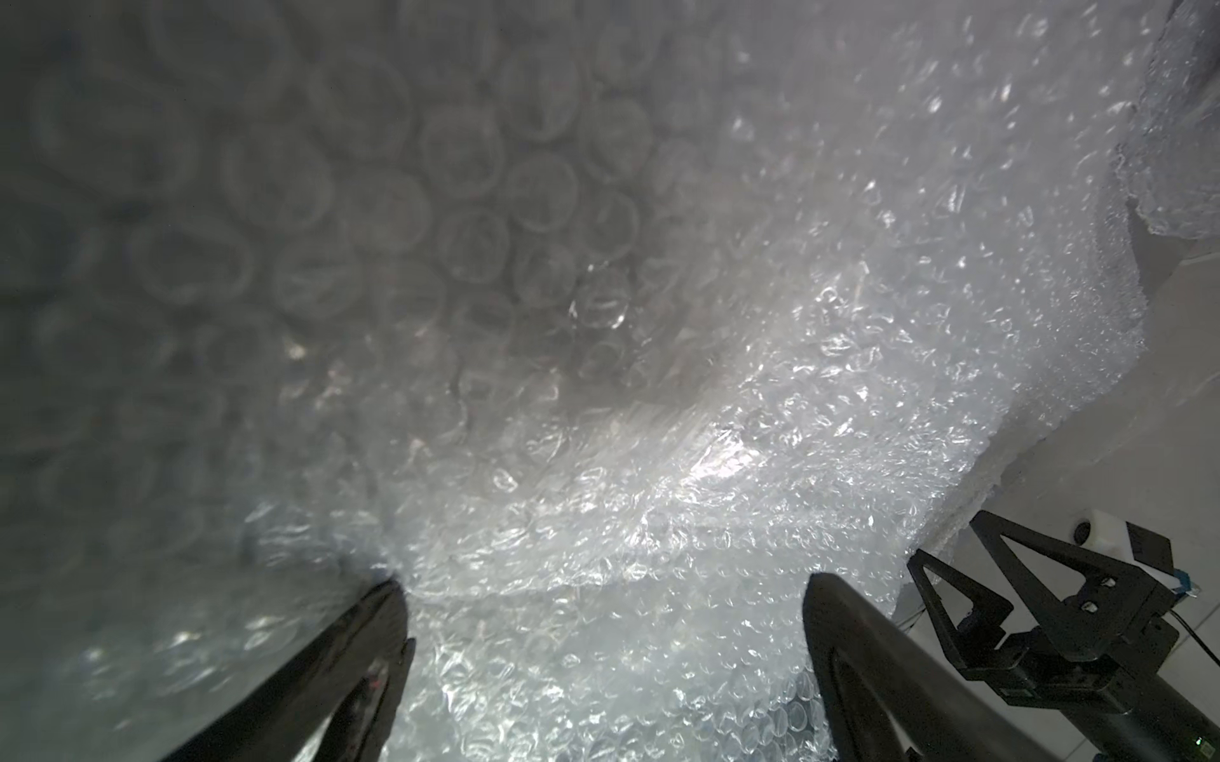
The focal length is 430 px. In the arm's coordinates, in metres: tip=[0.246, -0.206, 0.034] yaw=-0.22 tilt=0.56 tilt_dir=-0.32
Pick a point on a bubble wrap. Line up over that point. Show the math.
Bubble wrap: pixel (591, 313)
Spot straight below the gripper: (567, 545)
Gap right in the image ≈ 0.008 m
Gap up in the image ≈ 0.059 m
Image right, in the arm's axes = (cos(yaw), sin(yaw)) = (cos(-0.22), sin(-0.22)) = (0.976, -0.218)
Image up, in the arm's axes = (-sin(yaw), cos(yaw)) = (0.218, 0.976)
Move = gap right · image right + gap up · image up = 0.008 · (0.976, -0.218) + 0.059 · (0.218, 0.976) = (0.021, 0.056) m
Target = tip + move = (0.246, -0.206) + (0.021, 0.056) = (0.267, -0.150) m
Length of the move = √(0.021² + 0.056²) = 0.060 m
Lined up to begin with (within 0.02 m)? 0.060 ≥ 0.02, so no
